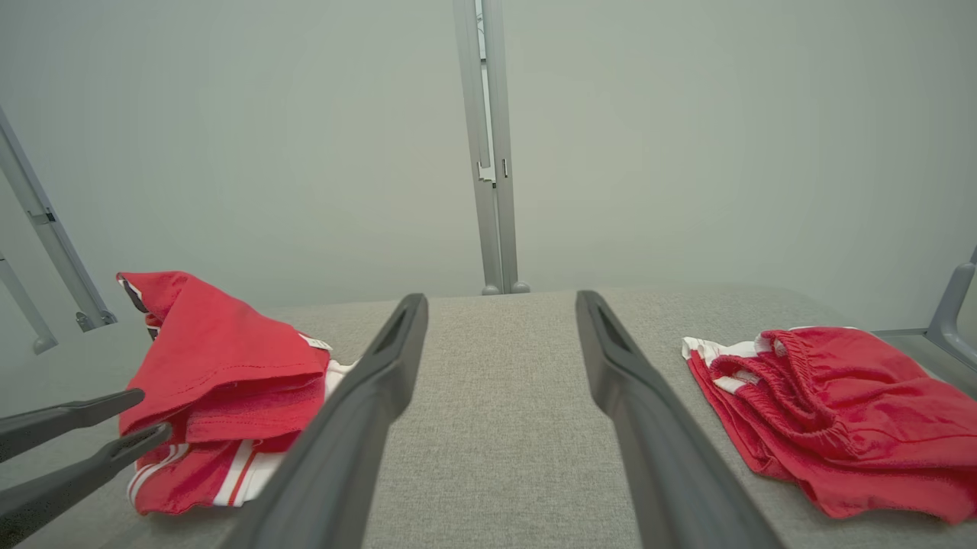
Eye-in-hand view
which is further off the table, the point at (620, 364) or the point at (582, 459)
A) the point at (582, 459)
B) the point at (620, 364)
B
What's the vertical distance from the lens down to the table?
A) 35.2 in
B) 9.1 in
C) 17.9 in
B
